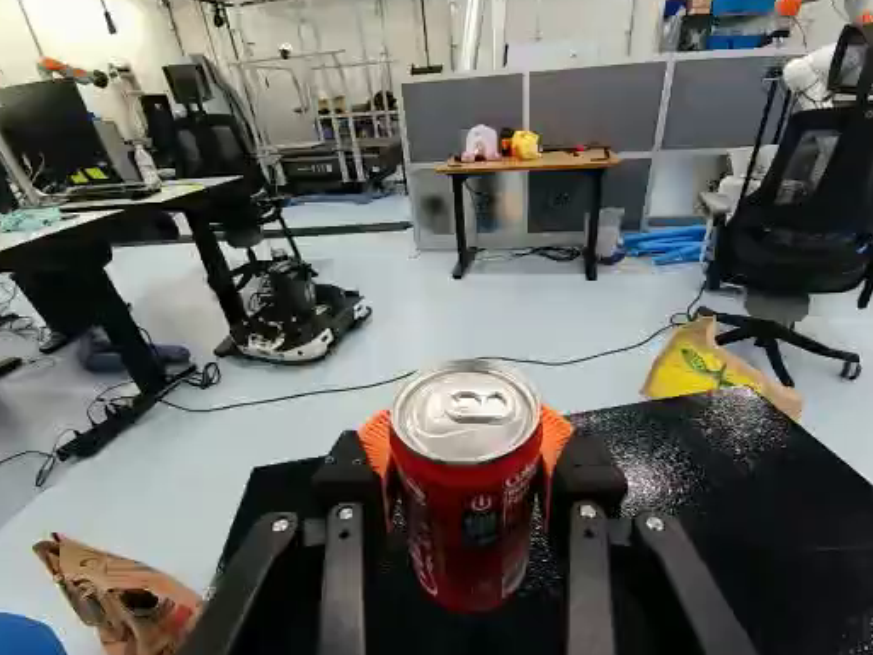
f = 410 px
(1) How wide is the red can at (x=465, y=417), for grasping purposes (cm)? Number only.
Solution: 4.7
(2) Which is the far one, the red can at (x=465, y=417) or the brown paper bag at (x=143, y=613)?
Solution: brown paper bag
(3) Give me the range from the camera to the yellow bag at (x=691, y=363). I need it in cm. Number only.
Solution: 142.6
